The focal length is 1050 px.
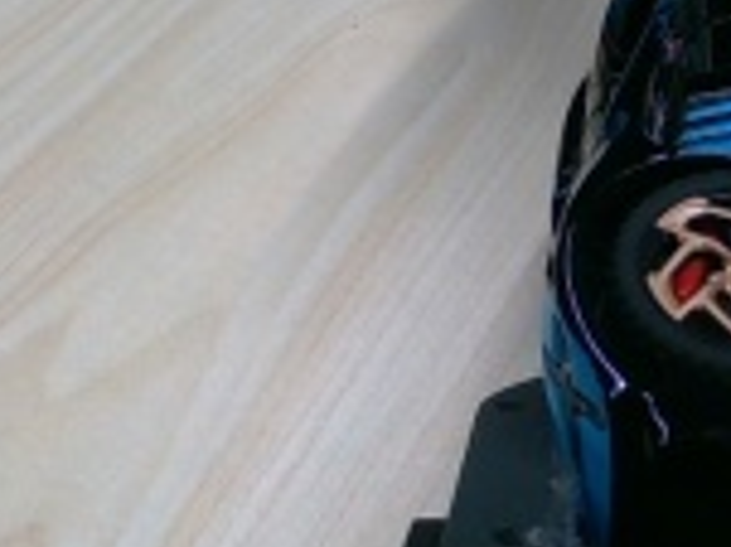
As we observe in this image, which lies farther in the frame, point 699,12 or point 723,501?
point 699,12

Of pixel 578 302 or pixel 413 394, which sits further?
pixel 413 394

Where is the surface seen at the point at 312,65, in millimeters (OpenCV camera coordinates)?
(-9, -40, 215)

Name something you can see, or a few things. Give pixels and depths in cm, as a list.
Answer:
- black toy car (714,249): 7.1 cm

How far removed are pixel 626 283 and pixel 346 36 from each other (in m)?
0.157

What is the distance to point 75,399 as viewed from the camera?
0.561 feet

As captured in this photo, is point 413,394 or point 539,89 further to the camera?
point 539,89

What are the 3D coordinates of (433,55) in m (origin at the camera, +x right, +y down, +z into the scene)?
(0.014, -0.042, 0.210)

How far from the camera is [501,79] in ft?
0.664

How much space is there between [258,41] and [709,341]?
167 millimetres

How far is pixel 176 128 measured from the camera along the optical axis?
0.210 metres

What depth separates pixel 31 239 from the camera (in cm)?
19.6

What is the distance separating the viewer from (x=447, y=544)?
0.073 meters

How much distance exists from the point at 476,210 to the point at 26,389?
0.076 metres

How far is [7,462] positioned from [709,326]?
124 mm

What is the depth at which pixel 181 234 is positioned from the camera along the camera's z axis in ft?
0.625

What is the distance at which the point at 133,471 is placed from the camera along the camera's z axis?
160 millimetres

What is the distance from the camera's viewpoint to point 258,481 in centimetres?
15.4
